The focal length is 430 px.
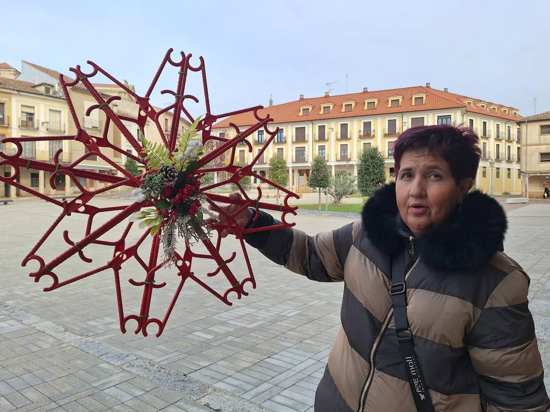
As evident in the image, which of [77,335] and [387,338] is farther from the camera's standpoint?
[77,335]

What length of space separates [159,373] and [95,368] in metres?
0.65

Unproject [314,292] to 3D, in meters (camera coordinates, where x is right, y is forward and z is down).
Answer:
(0.66, 7.14, 1.44)

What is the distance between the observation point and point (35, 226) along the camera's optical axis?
651 inches

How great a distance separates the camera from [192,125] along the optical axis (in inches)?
66.5

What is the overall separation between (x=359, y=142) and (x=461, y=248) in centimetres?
5098

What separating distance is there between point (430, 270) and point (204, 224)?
90cm

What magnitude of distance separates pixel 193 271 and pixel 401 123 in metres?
45.1

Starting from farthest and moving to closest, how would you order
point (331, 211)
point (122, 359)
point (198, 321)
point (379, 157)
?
point (379, 157) > point (331, 211) > point (198, 321) > point (122, 359)

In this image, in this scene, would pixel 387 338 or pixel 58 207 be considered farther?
pixel 58 207

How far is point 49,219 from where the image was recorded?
19003mm

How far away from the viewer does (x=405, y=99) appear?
50.7 metres

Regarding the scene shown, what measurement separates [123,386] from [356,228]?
2802 millimetres

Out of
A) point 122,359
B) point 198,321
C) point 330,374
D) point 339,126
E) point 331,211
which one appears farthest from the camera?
point 339,126

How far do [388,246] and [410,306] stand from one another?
0.25 m

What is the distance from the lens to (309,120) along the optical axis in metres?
53.2

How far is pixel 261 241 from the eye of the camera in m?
2.13

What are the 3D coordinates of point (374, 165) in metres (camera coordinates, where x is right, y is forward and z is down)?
(7.22, 31.35, -2.91)

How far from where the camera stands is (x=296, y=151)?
54183 mm

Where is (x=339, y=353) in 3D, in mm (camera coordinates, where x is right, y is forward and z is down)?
(280, 1872, 642)

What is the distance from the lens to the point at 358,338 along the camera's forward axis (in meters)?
1.73

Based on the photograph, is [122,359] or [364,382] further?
[122,359]

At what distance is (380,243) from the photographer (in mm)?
1725
